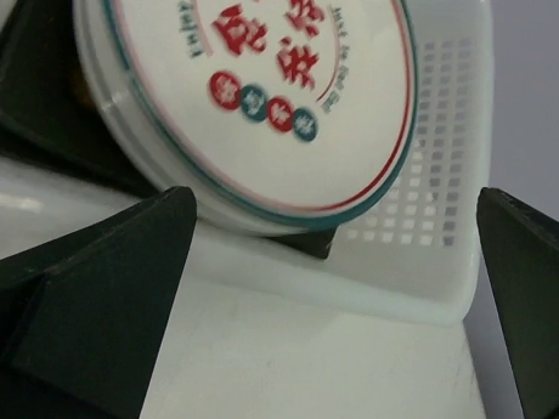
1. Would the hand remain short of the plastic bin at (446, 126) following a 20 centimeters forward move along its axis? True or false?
False
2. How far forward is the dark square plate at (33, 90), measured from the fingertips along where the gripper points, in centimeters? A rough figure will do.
4 centimeters
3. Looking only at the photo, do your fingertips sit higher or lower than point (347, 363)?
Higher
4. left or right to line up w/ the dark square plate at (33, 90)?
Left
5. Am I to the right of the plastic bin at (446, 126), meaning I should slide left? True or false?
False
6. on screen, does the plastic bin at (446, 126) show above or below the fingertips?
Above
